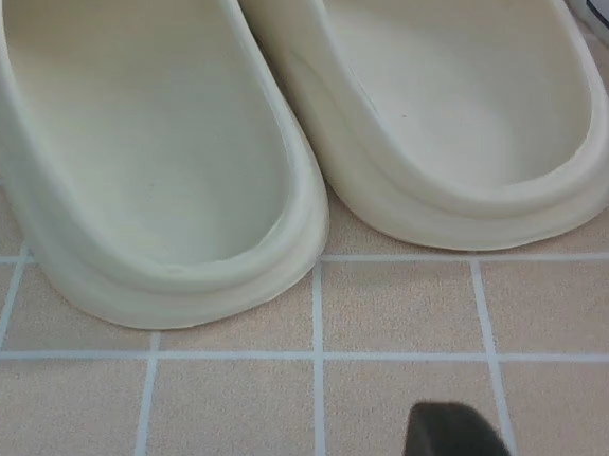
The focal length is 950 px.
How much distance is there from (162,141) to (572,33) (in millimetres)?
138

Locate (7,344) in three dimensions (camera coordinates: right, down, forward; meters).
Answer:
(-0.089, 0.035, 0.279)

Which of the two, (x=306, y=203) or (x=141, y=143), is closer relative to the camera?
(x=306, y=203)

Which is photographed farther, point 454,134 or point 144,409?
point 454,134

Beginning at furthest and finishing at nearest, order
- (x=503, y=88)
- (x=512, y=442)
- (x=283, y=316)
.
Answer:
(x=503, y=88) > (x=283, y=316) > (x=512, y=442)

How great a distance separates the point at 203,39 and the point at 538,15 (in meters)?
0.11

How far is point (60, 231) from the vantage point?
0.907 ft

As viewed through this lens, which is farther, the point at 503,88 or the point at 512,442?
the point at 503,88

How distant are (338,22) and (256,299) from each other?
0.14 metres

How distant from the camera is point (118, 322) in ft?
0.92

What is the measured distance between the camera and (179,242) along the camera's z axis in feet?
0.93

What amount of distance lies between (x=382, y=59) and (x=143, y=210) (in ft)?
0.36

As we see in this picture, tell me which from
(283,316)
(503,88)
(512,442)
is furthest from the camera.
(503,88)

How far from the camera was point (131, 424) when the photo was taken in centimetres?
25.9

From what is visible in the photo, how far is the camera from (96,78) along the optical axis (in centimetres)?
34.7

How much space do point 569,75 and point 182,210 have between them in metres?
0.13

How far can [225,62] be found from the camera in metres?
0.32

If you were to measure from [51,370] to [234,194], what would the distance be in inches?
3.04

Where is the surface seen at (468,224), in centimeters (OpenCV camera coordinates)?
(4.8, -0.1, 29.4)

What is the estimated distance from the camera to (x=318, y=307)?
291mm

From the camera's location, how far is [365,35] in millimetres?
363

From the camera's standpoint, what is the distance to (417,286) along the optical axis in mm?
298

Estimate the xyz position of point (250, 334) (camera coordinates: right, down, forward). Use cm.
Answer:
(-1.6, 3.2, 28.2)
